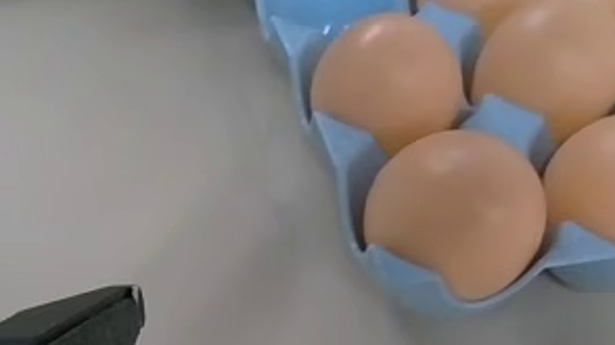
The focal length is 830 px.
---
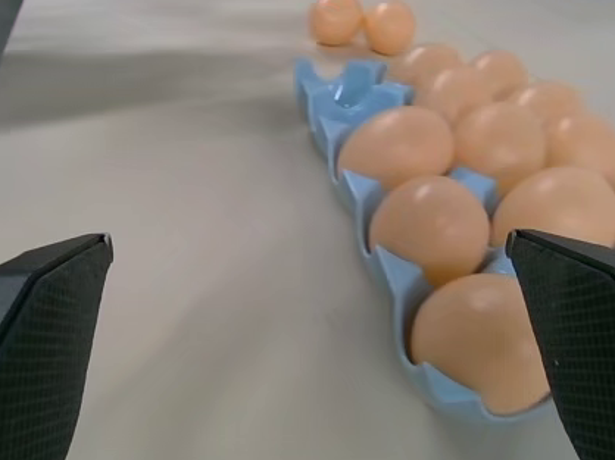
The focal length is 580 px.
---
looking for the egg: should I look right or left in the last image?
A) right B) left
A) right
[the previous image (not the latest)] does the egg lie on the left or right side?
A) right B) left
A) right
